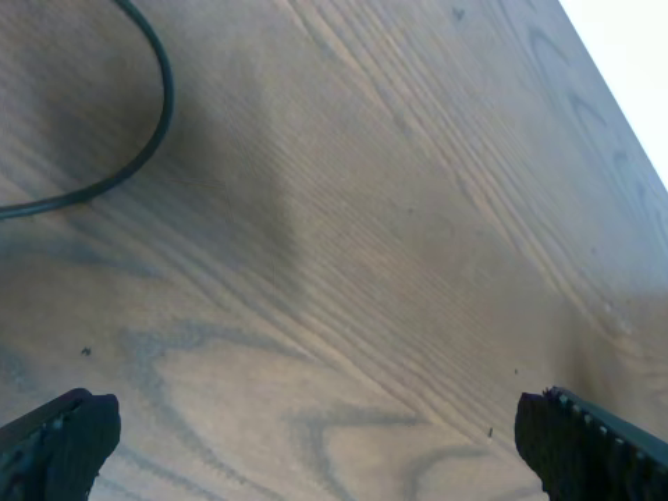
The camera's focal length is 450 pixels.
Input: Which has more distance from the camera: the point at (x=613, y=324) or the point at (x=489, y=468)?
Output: The point at (x=613, y=324)
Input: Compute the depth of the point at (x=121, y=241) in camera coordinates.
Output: 0.203 m
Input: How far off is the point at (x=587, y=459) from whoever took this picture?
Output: 0.076 m
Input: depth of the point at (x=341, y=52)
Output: 0.306 m
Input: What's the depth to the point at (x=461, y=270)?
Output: 0.370 m
